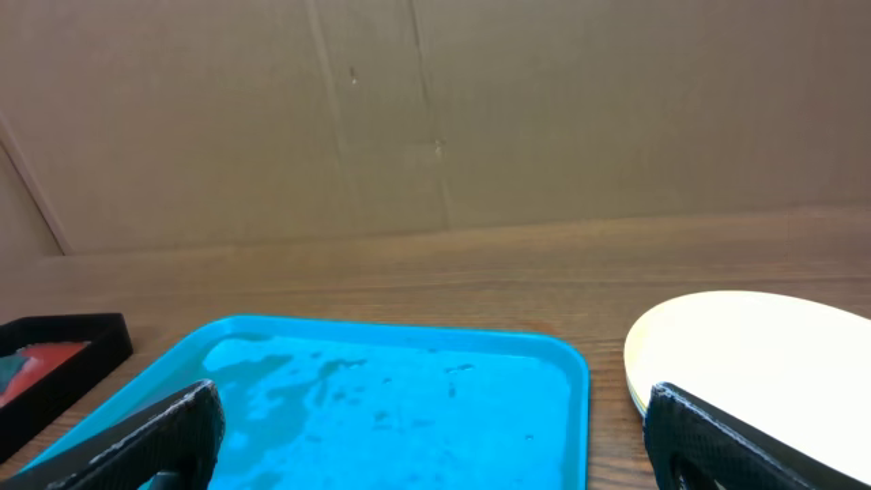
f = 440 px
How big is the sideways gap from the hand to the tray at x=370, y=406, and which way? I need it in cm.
5.0 cm to the left
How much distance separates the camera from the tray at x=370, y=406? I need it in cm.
35.3 cm
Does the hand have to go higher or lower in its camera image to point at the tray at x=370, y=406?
down
